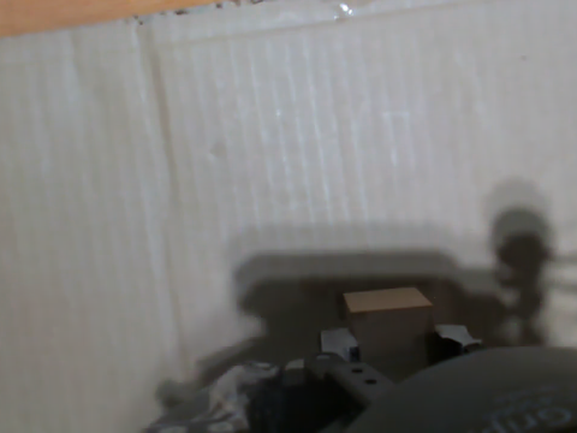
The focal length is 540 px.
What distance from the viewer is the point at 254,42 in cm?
23.4

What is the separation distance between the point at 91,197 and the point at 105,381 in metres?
0.080

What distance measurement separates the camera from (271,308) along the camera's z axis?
9.42 inches

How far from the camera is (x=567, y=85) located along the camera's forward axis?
0.236 meters

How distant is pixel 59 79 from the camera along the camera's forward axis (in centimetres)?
23.2

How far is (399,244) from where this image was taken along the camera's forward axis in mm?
239

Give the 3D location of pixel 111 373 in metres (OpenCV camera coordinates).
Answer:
(-0.077, 0.068, 0.239)

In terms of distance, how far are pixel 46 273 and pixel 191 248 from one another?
6.3cm

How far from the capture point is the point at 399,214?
238 millimetres

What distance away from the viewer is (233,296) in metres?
0.239

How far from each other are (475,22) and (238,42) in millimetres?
102

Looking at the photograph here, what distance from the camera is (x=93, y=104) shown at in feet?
0.766

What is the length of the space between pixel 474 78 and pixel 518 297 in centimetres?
9.8

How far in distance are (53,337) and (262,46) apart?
154 mm

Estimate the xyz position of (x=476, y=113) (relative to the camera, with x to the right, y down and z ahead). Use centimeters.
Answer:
(8.2, -4.5, 23.6)

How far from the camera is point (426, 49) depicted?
0.235 meters

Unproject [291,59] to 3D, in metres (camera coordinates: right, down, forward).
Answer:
(0.001, -0.067, 0.235)

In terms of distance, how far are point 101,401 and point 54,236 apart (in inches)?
2.93
